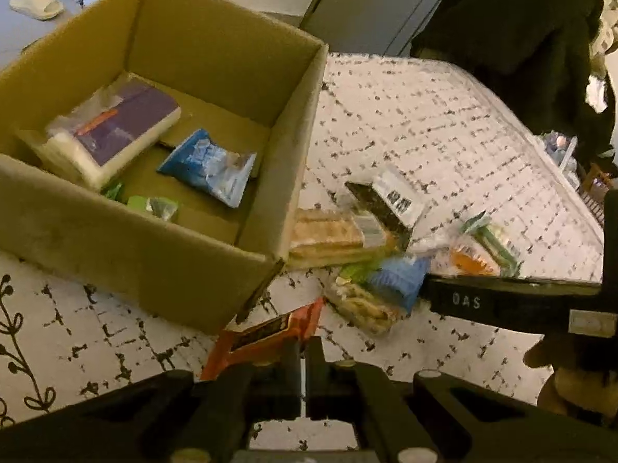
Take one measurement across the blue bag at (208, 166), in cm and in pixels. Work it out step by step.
True size ≈ 3.2 cm
Edges: (197, 189), (219, 146)
Apparent size = √((219 - 197)² + (189 - 146)²) = 48 px
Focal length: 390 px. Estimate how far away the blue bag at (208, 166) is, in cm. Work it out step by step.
Distance = focal length · true size / apparent size = 390 · 3.2 / 48 = 26.0 cm
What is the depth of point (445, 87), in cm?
55.1
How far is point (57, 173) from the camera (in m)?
0.170
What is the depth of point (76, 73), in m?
0.197
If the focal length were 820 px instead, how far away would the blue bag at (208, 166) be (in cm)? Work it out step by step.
Distance = focal length · true size / apparent size = 820 · 3.2 / 48 = 54.7 cm
